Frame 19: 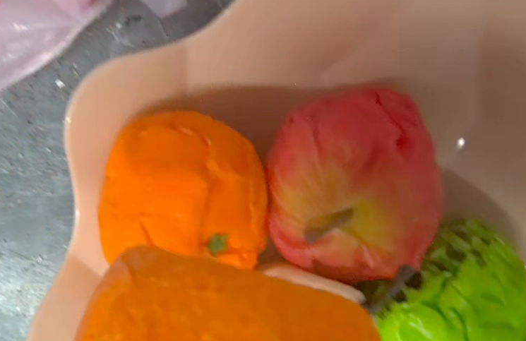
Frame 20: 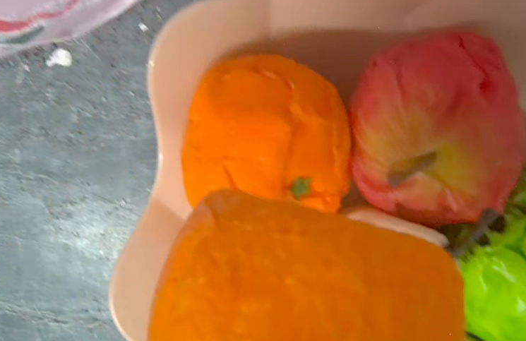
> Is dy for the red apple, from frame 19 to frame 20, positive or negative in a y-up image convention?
positive
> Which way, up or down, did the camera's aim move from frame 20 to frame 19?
up
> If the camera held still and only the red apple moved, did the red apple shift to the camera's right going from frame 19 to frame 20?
yes
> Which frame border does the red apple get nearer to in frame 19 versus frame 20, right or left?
left
